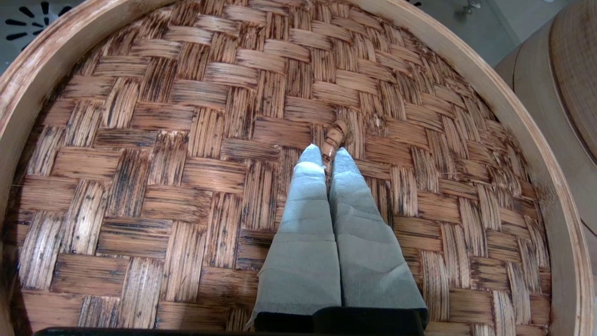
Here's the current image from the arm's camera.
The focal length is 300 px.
<question>need distance the small dark loop handle at (336, 136) to pixel (267, 197)
Give it in centimeters. Round it.</question>
<answer>4</answer>
<question>What is the distance between the camera and the small dark loop handle at (336, 136)? Give it in centimeters. Round it.</question>
<answer>14</answer>
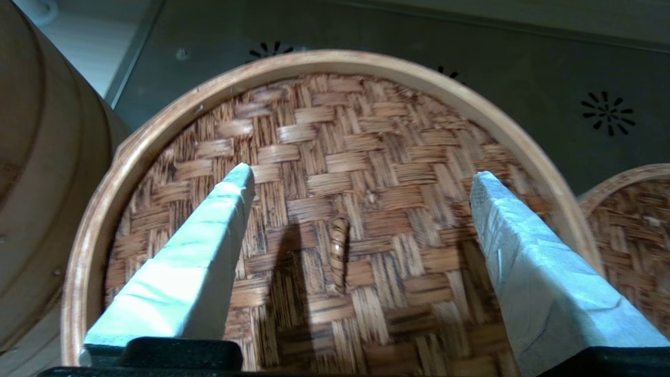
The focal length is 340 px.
<question>What is the distance between the camera and pixel (627, 184)? Give it in centimeters. Round it.</question>
<answer>27</answer>
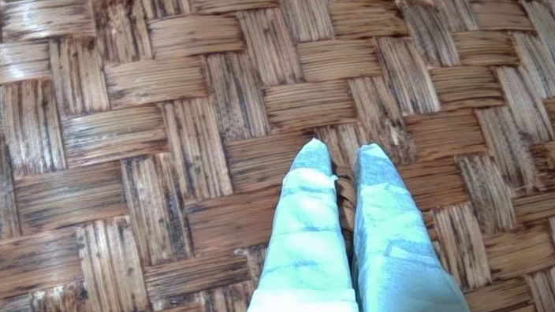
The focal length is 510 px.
<question>What is the distance between the camera and the lid at (107, 128)? Give it in centimeters. Round it.</question>
<answer>13</answer>
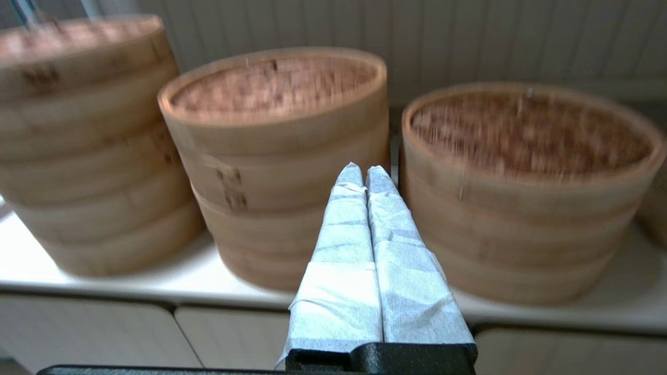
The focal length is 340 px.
<question>What is the distance between the camera and the smallest steamer at (526, 130)? Give it in centimeters. Round it.</question>
<answer>38</answer>
